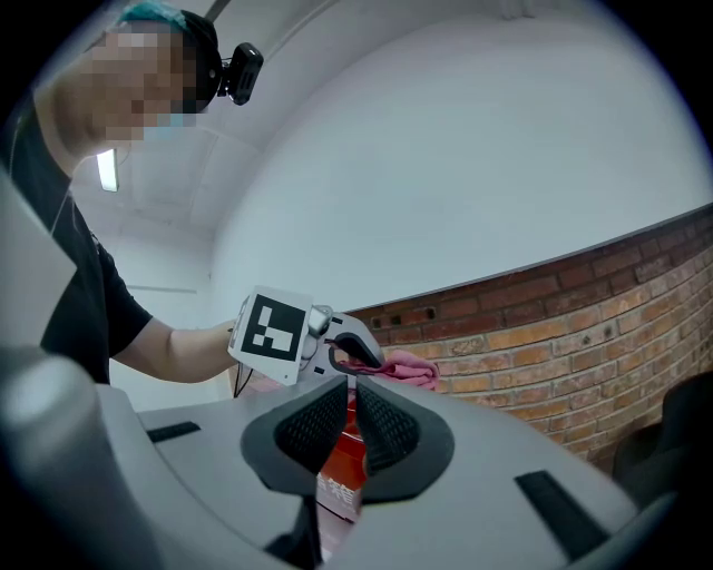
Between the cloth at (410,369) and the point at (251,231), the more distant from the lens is the point at (251,231).
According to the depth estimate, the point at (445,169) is 34.8cm from the camera.
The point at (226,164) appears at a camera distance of 125.3cm.
